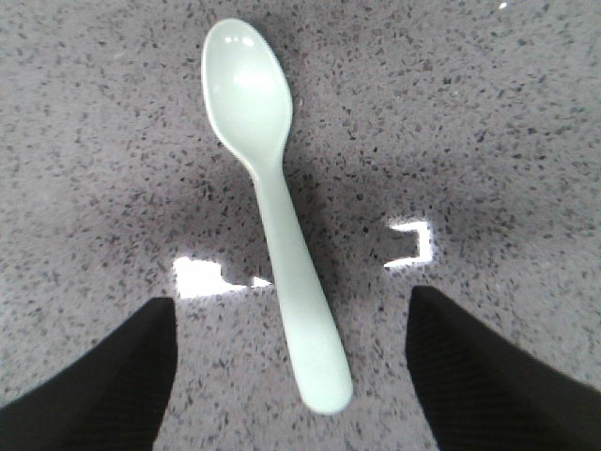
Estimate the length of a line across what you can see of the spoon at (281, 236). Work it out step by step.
Real size: about 15.5 cm
Edges: (227, 19), (326, 413)
Size in the image = sqrt((326 - 227)^2 + (413 - 19)^2) = 406 px
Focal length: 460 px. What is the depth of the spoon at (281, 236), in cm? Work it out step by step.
Distance = focal length * real size / size in the image = 460 * 15.5 / 406 = 17.6 cm
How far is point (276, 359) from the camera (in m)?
0.189
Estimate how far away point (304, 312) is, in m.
0.178
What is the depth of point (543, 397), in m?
0.073
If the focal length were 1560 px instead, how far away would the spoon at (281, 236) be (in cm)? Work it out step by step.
Distance = focal length * real size / size in the image = 1560 * 15.5 / 406 = 59.6 cm
